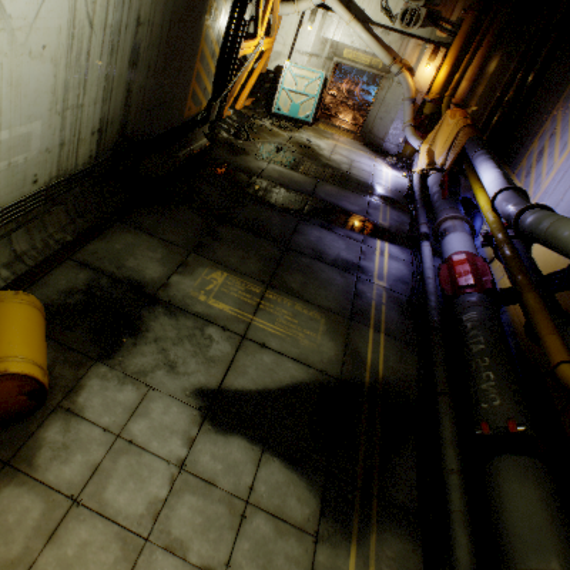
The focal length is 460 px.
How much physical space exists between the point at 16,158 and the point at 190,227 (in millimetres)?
3627

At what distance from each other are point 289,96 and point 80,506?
1553cm

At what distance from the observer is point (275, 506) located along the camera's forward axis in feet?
16.6

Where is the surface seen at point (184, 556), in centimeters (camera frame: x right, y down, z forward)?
(-93, 238, 437)

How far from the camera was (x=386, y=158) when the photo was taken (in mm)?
16944

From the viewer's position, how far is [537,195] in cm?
1024

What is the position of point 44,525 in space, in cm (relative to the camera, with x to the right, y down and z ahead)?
(-212, 207, 411)

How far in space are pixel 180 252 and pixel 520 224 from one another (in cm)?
555

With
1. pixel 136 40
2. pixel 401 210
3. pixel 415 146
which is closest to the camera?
pixel 136 40

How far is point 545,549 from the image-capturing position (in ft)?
16.2

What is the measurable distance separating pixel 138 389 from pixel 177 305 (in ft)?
5.43

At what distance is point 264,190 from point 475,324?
5699 mm

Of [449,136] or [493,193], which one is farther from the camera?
[449,136]

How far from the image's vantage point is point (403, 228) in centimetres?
1206

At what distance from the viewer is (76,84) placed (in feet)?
19.9

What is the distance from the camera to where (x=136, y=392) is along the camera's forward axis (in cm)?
546

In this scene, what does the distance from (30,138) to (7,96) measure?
805 mm

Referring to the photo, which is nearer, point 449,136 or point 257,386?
point 257,386

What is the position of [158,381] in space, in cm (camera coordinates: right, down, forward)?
(-158, 115, 570)

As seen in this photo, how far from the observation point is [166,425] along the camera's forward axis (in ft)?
17.3

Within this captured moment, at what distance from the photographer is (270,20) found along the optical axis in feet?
53.5

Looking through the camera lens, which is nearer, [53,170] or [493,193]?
[53,170]

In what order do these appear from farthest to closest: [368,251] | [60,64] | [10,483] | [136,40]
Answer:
[368,251]
[136,40]
[60,64]
[10,483]
